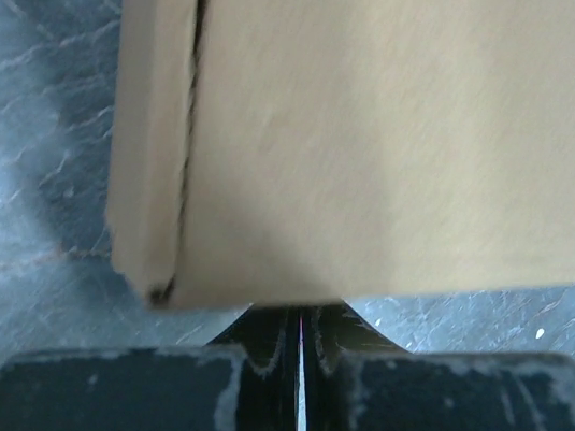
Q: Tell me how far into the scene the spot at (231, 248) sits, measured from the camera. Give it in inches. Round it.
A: roughly 3 in
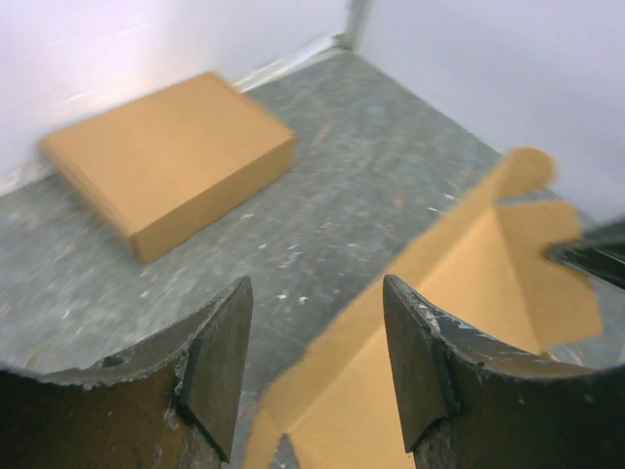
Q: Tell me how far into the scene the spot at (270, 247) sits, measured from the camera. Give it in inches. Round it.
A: roughly 20 in
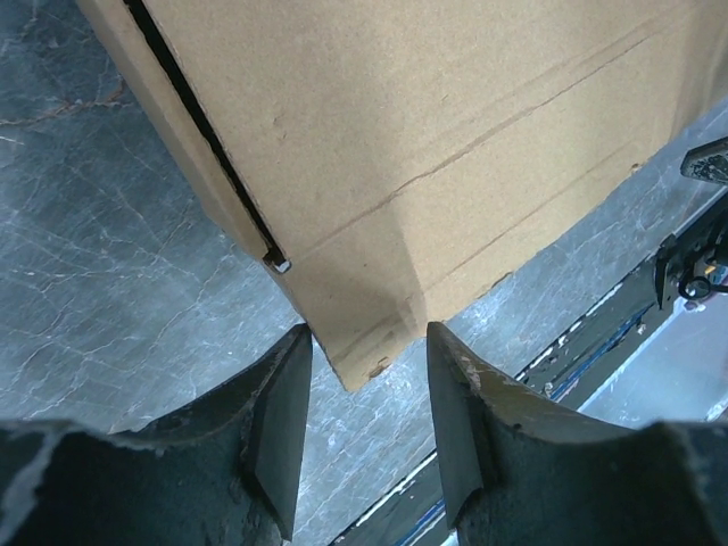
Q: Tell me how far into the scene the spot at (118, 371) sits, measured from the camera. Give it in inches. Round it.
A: roughly 7 in
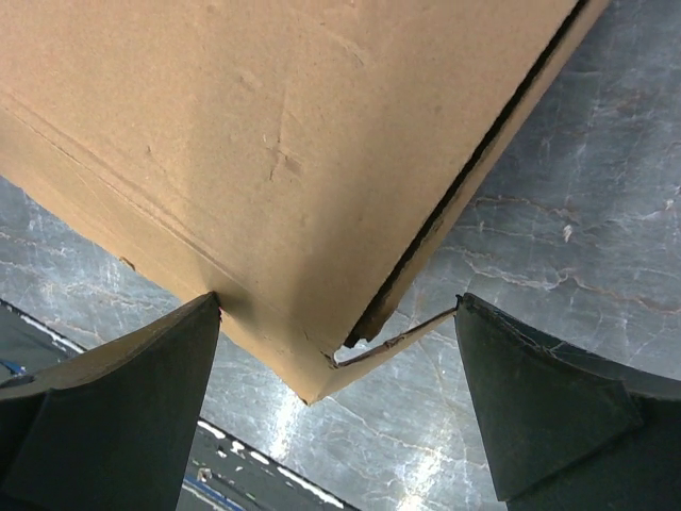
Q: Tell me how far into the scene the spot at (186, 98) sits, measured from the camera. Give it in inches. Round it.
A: roughly 5 in
